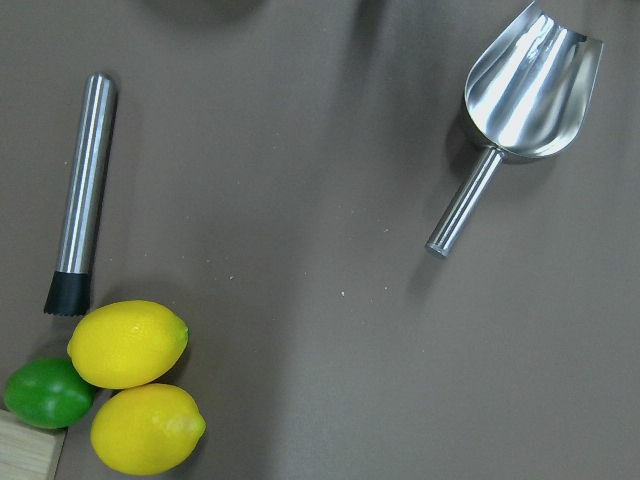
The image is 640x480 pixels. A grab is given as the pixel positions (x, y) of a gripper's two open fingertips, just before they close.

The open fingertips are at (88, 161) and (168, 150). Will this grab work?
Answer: No

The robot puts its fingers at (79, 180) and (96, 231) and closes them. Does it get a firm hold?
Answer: No

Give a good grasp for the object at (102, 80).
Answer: [[64, 192], [115, 197]]

